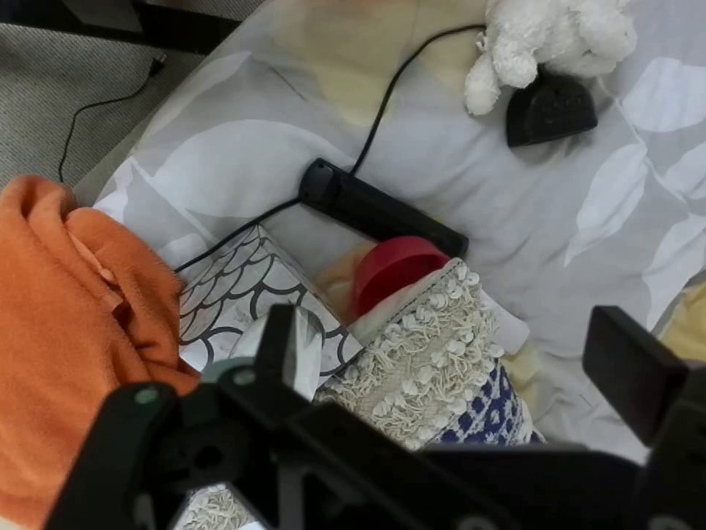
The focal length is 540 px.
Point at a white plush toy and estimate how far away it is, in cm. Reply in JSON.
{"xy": [548, 36], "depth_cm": 53.9}
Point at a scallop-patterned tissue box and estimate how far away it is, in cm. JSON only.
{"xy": [245, 288], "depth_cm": 43.4}
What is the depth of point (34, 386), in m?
0.471
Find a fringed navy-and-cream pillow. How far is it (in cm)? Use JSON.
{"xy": [429, 361], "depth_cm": 50.4}
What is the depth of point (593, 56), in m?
0.569
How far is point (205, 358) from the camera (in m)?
0.434
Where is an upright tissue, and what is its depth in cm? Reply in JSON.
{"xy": [309, 353], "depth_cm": 42.1}
